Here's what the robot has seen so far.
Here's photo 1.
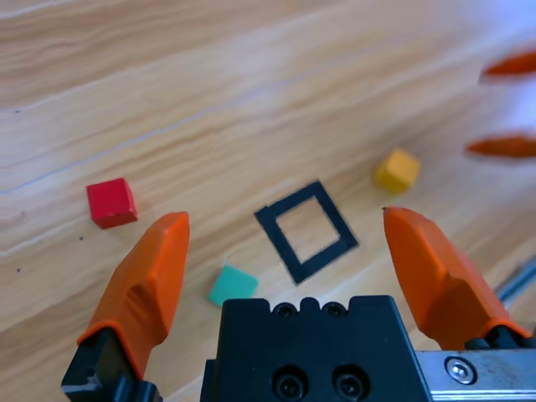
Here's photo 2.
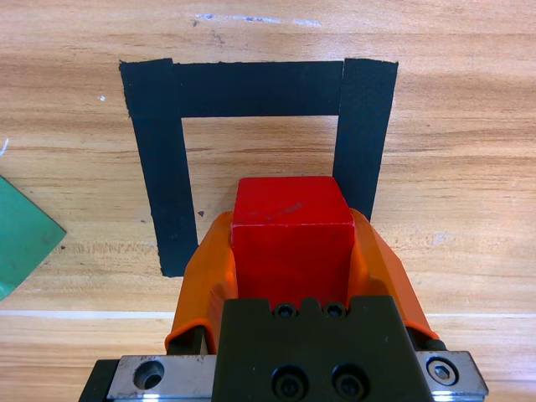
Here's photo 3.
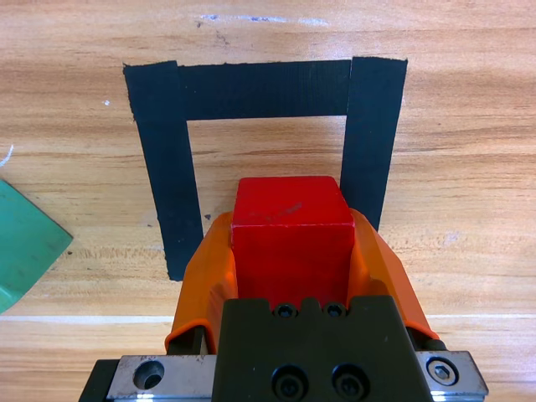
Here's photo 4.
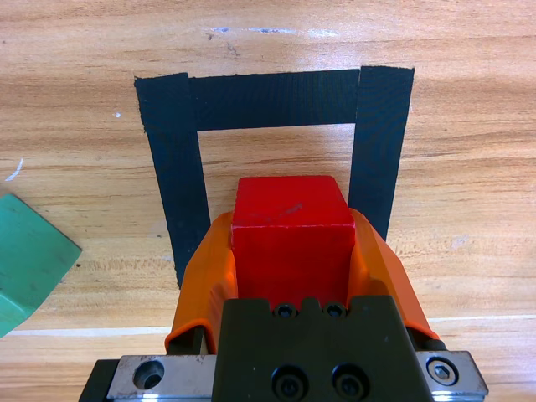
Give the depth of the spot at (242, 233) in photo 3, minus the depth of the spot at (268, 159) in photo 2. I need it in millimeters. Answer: -33
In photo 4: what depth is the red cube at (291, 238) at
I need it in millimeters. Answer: 106
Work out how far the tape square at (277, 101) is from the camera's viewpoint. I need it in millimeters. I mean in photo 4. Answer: 125
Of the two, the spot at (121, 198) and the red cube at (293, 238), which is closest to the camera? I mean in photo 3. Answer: red cube at (293, 238)
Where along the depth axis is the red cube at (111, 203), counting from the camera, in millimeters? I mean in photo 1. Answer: 347
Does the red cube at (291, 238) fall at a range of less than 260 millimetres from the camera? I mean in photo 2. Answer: Yes
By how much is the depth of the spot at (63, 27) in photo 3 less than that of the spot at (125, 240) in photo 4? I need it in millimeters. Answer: 42
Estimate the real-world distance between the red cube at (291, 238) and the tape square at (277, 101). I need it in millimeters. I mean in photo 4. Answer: 53
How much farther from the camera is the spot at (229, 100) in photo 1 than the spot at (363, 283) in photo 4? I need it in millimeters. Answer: 359
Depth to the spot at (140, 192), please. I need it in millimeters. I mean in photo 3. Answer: 145
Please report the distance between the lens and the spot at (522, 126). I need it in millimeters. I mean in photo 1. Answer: 542
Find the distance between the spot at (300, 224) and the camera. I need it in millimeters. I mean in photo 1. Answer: 419
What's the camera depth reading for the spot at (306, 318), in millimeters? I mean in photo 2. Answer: 75
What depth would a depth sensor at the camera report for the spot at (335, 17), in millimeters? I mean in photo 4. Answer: 111
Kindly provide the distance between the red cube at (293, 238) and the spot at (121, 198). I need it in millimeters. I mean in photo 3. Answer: 84
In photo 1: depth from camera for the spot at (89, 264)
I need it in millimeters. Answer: 361
